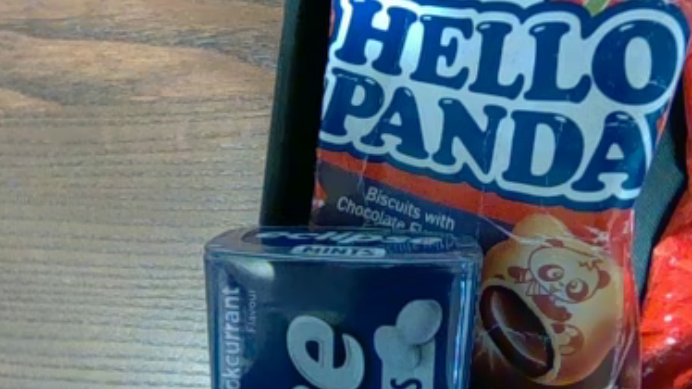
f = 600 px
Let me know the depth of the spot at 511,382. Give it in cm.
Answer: 9.5
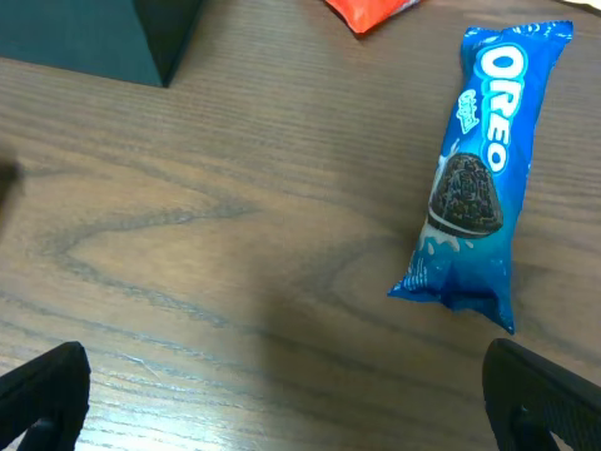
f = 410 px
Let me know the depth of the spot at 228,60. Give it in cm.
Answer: 26.5
